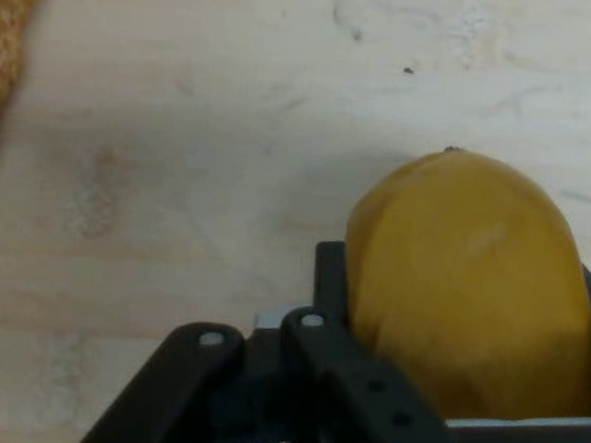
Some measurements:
1. Which has more distance from the camera: the board located at (272, 60) or the potato located at (472, 275)? Tell me briefly.
The board is more distant.
2. Compared with the point at (308, 216), is the point at (478, 186) closer to the camera? Yes or no?
yes
3. Could you estimate how far the point at (481, 206) is from the camera, in inches? Tell me briefly.
Somewhere near 6 inches.
4. Report the depth value at the point at (236, 223). Answer in inches. Tell me briefly.
It's 9 inches away.
5. Report the depth value at the point at (583, 203). Answer in inches. Tell me briefly.
Close to 8 inches.
6. Out of the point at (231, 129) and the point at (351, 325), which one is the farther away? Tell me briefly.
The point at (231, 129), I'd say.
